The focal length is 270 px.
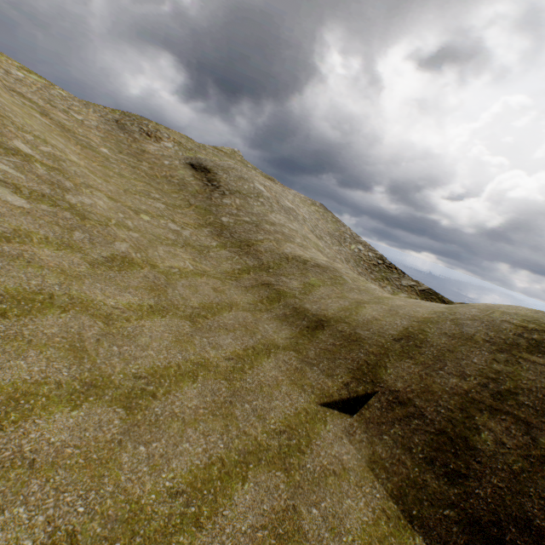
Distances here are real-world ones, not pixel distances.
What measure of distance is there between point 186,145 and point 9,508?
133 feet

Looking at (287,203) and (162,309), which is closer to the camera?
(162,309)

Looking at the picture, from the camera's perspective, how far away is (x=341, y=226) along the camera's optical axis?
4297 centimetres

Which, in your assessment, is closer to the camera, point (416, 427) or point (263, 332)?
point (416, 427)

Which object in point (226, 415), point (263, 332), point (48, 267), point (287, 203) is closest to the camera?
point (226, 415)

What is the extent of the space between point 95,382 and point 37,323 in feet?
7.78

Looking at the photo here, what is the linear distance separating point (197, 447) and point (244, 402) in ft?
6.36

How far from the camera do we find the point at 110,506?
5.17m

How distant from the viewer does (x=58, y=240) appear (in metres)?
10.3

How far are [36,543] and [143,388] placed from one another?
3246mm

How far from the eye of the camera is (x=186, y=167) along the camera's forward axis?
29.7 metres

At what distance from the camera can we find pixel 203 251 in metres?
16.9

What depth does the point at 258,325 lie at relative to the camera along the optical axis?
12.0m

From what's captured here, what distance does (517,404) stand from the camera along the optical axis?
8.55 meters

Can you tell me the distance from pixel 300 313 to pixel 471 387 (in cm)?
705

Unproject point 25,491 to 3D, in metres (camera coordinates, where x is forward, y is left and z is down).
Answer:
(4.75, 4.29, 3.82)

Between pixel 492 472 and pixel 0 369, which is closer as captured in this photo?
pixel 0 369

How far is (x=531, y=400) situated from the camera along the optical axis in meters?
8.59

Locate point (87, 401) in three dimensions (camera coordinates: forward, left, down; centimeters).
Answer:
(656, 446, 311)

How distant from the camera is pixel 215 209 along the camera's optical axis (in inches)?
902

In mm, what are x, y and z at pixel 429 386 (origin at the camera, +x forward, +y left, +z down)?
(9367, -5401, 3908)

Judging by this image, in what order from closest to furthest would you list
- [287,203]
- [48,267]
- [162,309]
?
[48,267]
[162,309]
[287,203]

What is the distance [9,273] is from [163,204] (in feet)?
43.1
